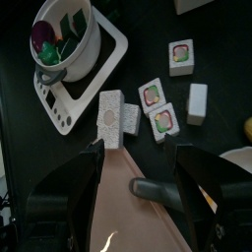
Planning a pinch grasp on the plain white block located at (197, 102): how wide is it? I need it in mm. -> 25 millimeters
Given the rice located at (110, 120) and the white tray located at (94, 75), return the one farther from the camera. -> The white tray
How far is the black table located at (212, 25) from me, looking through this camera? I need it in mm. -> 272 millimeters
